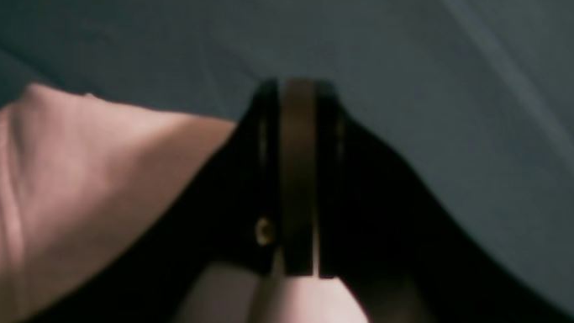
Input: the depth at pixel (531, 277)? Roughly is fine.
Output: Approximately 19cm.
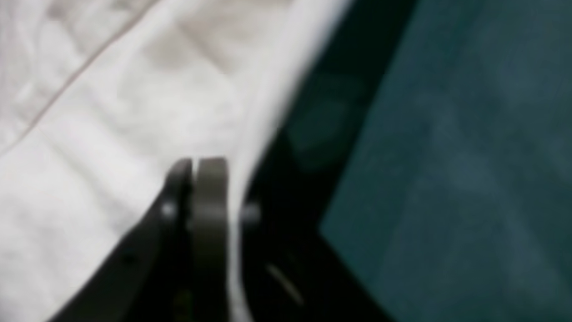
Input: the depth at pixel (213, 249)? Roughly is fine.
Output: Approximately 9cm.
